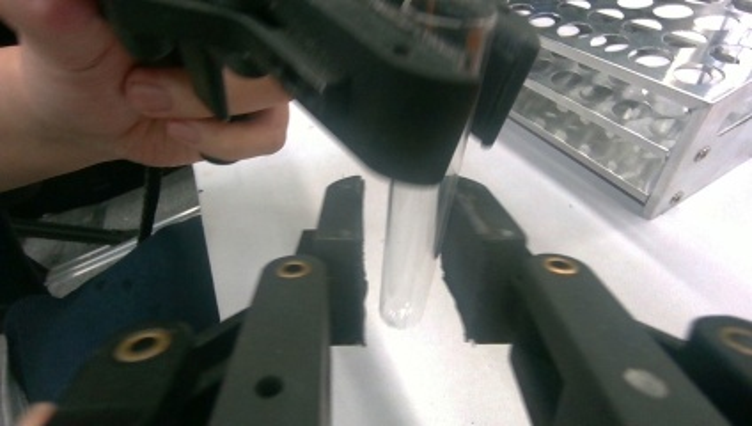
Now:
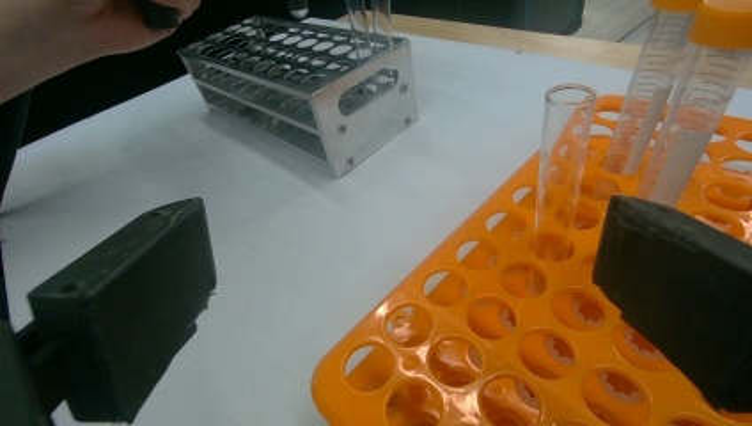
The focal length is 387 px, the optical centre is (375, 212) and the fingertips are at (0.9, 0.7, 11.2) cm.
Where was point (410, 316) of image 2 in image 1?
out of view
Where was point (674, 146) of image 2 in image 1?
out of view
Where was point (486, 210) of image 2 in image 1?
out of view
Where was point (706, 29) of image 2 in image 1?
out of view
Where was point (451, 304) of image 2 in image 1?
out of view
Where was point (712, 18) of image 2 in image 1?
out of view
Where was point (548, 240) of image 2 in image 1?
out of view
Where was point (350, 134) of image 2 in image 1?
[702, 161]
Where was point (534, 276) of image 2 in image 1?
out of view
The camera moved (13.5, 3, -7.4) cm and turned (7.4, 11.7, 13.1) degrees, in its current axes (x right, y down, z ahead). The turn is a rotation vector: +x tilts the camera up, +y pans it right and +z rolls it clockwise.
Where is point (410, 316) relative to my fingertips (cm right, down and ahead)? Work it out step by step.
Match in image 1: out of view, so can't triangulate
Depth by eye ≈ 15.8 cm
Right of the camera = (x - centre x) · depth / focal length = (410 - 375) · 15.8 / 387 = 1.4 cm
Down from the camera = (y - centre y) · depth / focal length = (316 - 212) · 15.8 / 387 = 4.2 cm
From the fingertips = (right, down, depth) - fingertips = (1.4, 4.2, 15.8) - (0.9, 0.7, 11.2) = (0.5, 3.5, 4.6) cm
Between the fingers? no
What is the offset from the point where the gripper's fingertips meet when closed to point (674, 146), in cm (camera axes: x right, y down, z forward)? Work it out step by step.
Match in image 1: out of view, so can't triangulate
Depth by eye ≈ 14.4 cm
Right of the camera ≈ 11.3 cm
Down from the camera ≈ -2.5 cm
From the fingertips = (right, down, depth) - fingertips = (11.3, -2.5, 14.4) - (0.9, 0.7, 11.2) = (10.4, -3.2, 3.2) cm
Between the fingers? no
